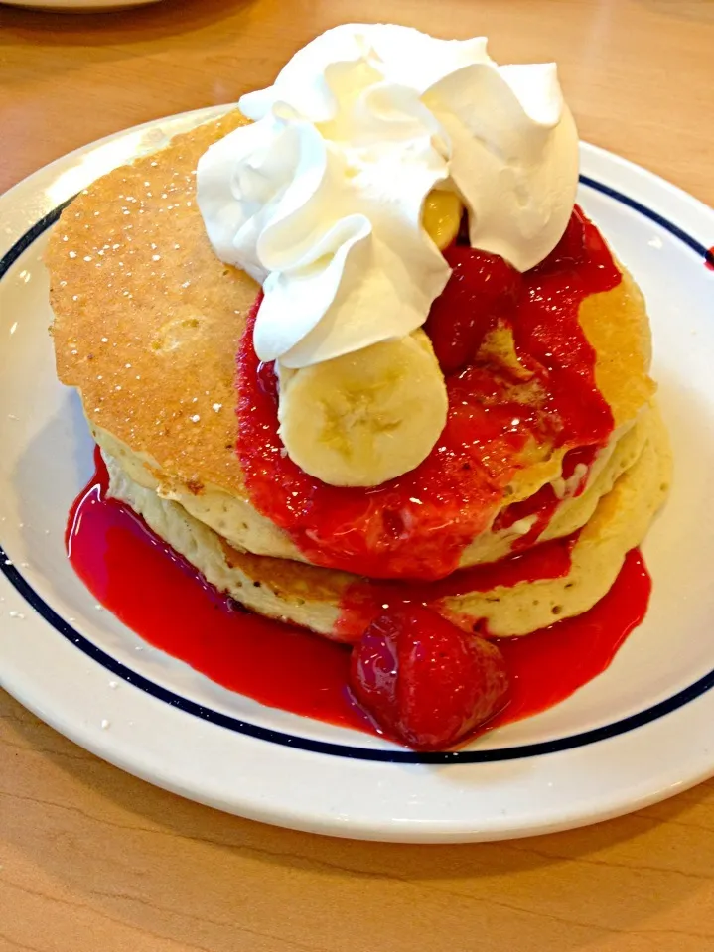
* **depth reading for the strawberry @ column 427, row 678 (cm):** 27
* **the strawberry @ column 427, row 678 grip opening (cm):** 3
* **width of the banana slice @ column 363, row 412 (cm):** 3
* **the whipped cream swirl @ column 378, row 182 z-depth (cm):** 27
* **gripper opening for the whipped cream swirl @ column 378, row 182 (cm):** 8
